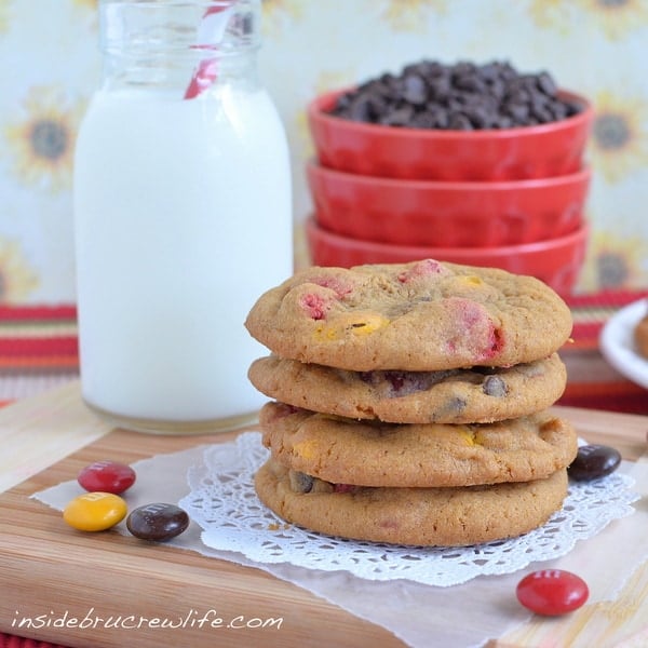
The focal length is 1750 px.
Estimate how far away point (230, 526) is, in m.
0.41
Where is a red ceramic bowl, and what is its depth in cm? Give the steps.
Position in the image: (449, 147)
Opposite edges: (315, 145), (583, 149)
Size in pixels = sqrt((583 - 315)^2 + (149 - 145)^2) = 268 px
True size ≈ 8.5 cm
Depth = focal length * true size / size in pixels = 1750 * 8.5 / 268 = 55.5 cm
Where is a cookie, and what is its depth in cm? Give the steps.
Position in the image: (410, 318)
Opposite edges: (248, 318), (569, 318)
Size in pixels = 569 - 248 = 321 px
True size ≈ 7.4 cm
Depth = focal length * true size / size in pixels = 1750 * 7.4 / 321 = 40.3 cm
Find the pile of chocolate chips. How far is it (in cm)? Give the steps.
Position in the image: (456, 97)
Opposite edges: (337, 99), (581, 106)
Size in pixels = sqrt((581 - 337)^2 + (106 - 99)^2) = 244 px
True size ≈ 7.9 cm
Depth = focal length * true size / size in pixels = 1750 * 7.9 / 244 = 56.7 cm
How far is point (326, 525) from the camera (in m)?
0.40
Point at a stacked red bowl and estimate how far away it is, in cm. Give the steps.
Position in the image: (450, 193)
Opposite edges: (310, 185), (584, 202)
Size in pixels = sqrt((584 - 310)^2 + (202 - 185)^2) = 275 px
True size ≈ 8.8 cm
Depth = focal length * true size / size in pixels = 1750 * 8.8 / 275 = 56.0 cm
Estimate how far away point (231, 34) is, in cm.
46.1
